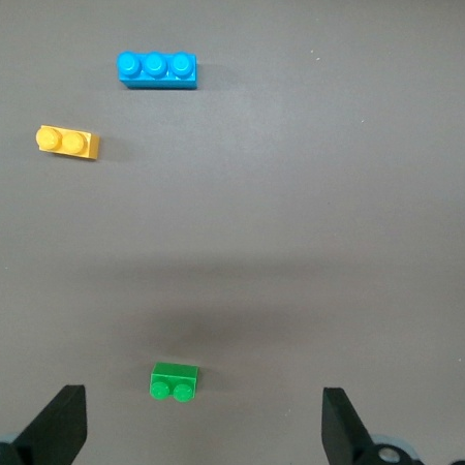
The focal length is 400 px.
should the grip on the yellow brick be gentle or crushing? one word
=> gentle
Where's the yellow block located at (x=68, y=144) relative to the claw, left or right?
=> My answer: left.
How far forward, along the gripper's axis, is the yellow block located at (x=68, y=144) from the tips of the jaws?
=> Roughly 0.337 m ahead of the tips.
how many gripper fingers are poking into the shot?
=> two of them
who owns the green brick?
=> can't tell from a photo
How far do the arm's fingertips sit from the green brick located at (x=175, y=380)?
=> About 0.422 m.
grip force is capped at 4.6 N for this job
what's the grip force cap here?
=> 4.6 N
